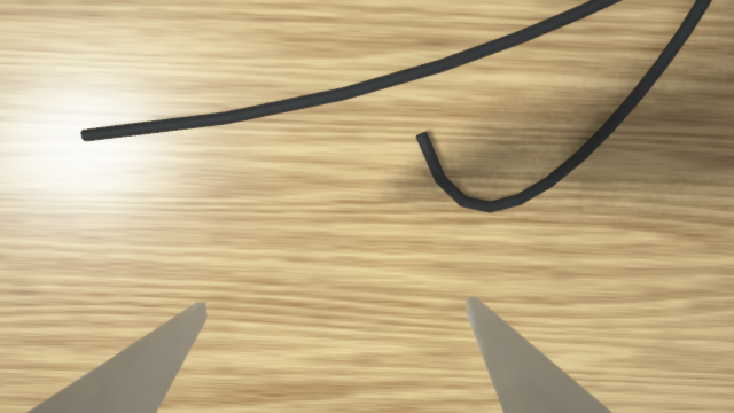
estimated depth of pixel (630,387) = 0.285 m.
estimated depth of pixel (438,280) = 0.265 m.
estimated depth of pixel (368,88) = 0.231 m.
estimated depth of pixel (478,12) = 0.228 m.
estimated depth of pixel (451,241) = 0.259 m.
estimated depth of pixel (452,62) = 0.228 m.
